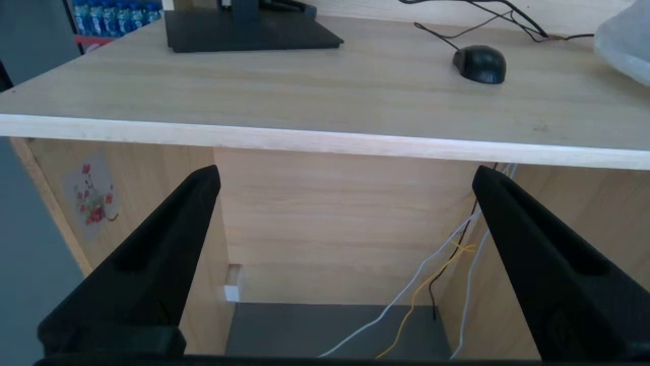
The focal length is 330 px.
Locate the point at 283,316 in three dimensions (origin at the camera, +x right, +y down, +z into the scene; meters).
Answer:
(-0.127, 0.405, 1.056)

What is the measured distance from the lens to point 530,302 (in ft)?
0.315

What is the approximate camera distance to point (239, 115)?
26.4cm

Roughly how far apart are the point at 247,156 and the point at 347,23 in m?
0.359

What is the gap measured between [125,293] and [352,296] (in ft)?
3.603

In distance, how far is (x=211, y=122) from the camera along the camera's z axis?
0.250m

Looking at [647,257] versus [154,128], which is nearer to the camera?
[154,128]

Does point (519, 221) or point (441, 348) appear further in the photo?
point (441, 348)

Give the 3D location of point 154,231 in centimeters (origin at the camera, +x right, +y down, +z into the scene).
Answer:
(-4.8, 1.2, 9.5)

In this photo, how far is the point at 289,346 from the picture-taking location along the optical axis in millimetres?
1002

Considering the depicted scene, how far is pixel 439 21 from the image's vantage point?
60.9 cm

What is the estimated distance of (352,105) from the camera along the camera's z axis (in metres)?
0.299

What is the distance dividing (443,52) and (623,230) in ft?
1.364

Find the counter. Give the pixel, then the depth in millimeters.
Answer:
(335, 97), 312 millimeters

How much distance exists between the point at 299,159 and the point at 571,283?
0.700 metres

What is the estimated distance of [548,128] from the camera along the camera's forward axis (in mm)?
289

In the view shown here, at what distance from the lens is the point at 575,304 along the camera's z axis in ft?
0.256

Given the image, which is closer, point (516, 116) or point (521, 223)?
point (521, 223)
